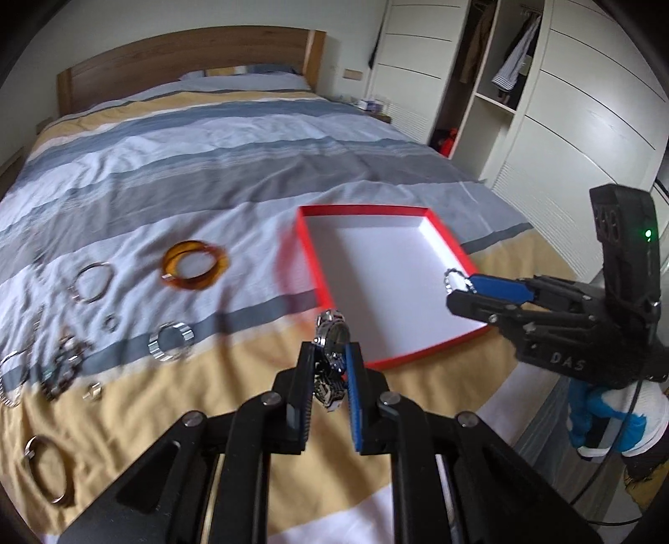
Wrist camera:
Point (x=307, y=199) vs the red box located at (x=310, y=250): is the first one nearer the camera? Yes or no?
No.
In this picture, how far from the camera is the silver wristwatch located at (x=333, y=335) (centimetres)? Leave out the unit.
12.6
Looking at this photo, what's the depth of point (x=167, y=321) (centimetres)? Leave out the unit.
20.9
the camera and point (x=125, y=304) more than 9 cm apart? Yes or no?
Yes.
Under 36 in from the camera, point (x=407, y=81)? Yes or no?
No.
